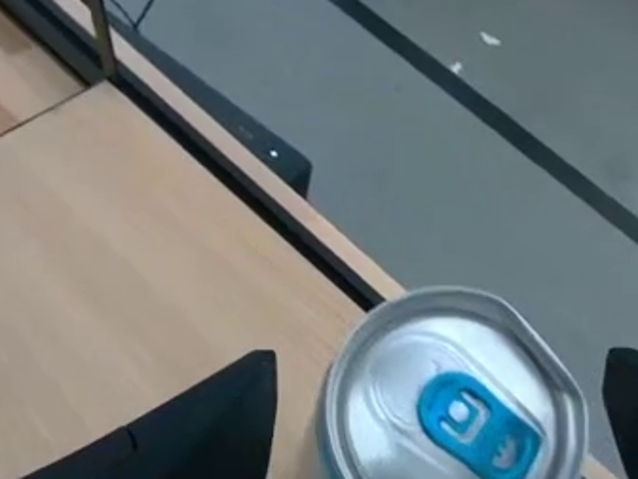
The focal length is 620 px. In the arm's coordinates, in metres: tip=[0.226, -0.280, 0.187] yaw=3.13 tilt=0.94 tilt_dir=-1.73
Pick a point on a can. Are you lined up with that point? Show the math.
Can: at (443, 451)
Spot straight below the gripper: (429, 399)
Error right in the picture: about 0.003 m
Error up in the picture: about -0.010 m
Picture right, in the arm's axes = (cos(yaw), sin(yaw)) = (cos(3.13), sin(3.13)) = (-1.000, 0.012)
Picture up, in the arm's axes = (-sin(yaw), cos(yaw)) = (-0.012, -1.000)
Move = error right * picture right + error up * picture up = 0.003 * (-1.000, 0.012) + (-0.010) * (-0.012, -1.000) = (-0.003, 0.010) m
Target = tip + move = (0.226, -0.280) + (-0.003, 0.010) = (0.223, -0.270) m
Length of the move = sqrt((-0.003)^2 + 0.010^2) = 0.010 m
Lined up (within 0.02 m)? 0.010 < 0.02, so yes
